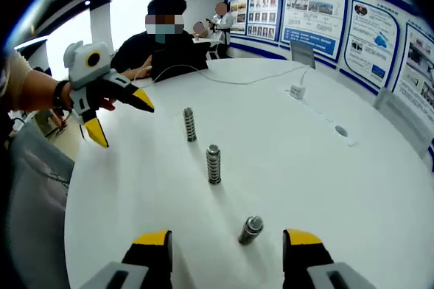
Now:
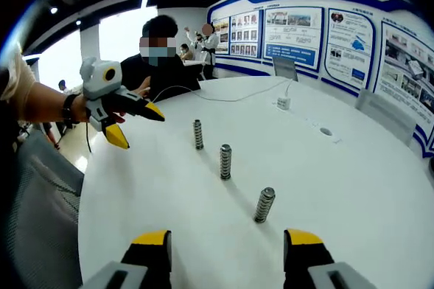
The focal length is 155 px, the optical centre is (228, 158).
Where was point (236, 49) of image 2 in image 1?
[253, 30]
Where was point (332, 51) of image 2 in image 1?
[353, 44]
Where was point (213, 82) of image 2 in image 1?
[222, 62]
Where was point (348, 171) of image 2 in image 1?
[359, 184]
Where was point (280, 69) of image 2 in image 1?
[297, 54]
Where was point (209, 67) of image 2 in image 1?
[223, 46]
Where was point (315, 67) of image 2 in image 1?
[334, 57]
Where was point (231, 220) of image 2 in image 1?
[212, 235]
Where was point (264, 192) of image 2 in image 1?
[248, 220]
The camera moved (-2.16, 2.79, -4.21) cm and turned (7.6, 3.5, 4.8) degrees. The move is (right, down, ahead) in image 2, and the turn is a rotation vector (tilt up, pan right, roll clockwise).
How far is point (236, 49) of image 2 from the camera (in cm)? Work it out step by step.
In image 1: (253, 30)
Lens distortion: too large to triangulate
Depth by eye ~ 285.7 cm
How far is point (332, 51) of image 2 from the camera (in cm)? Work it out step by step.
In image 1: (353, 44)
Lens distortion: too large to triangulate
Depth by eye ~ 130.1 cm
